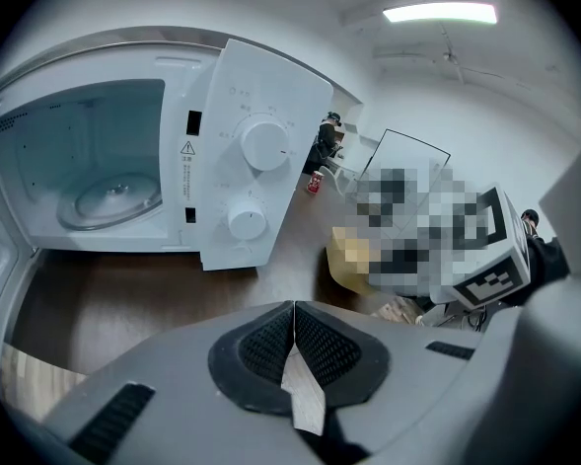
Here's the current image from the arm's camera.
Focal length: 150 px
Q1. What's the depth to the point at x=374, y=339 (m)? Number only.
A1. 0.051

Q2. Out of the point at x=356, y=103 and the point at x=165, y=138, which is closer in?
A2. point at x=165, y=138

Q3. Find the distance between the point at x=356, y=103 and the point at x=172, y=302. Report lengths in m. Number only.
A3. 4.094

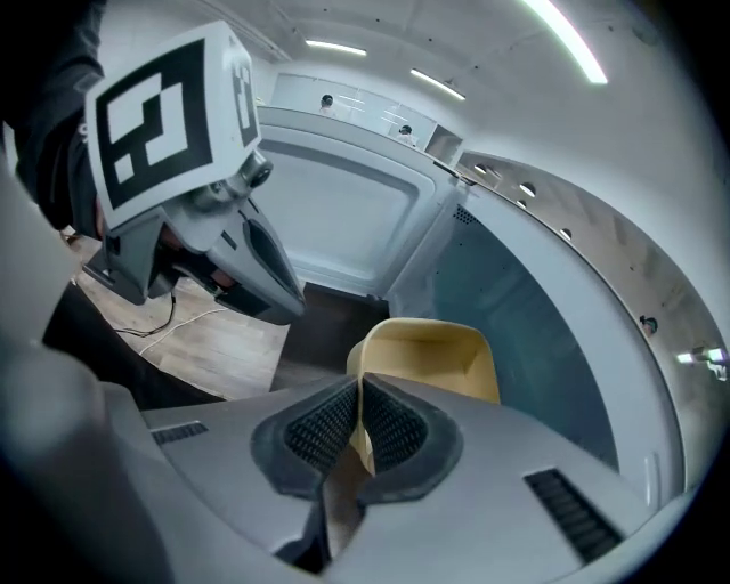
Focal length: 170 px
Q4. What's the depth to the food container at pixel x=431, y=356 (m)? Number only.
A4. 0.157

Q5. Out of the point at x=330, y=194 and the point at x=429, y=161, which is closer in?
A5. point at x=429, y=161

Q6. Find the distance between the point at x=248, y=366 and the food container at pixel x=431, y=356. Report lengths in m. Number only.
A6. 0.975

